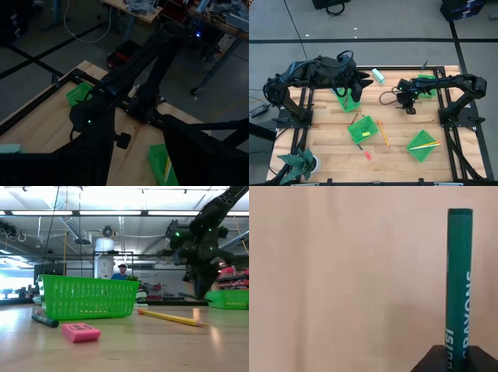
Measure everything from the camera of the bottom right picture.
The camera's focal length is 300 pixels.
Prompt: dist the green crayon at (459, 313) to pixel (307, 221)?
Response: 10cm

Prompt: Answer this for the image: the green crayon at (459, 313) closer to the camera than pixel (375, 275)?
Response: yep

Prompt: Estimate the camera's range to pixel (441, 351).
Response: 9cm

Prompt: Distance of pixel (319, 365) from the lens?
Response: 16cm

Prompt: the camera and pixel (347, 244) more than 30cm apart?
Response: nope

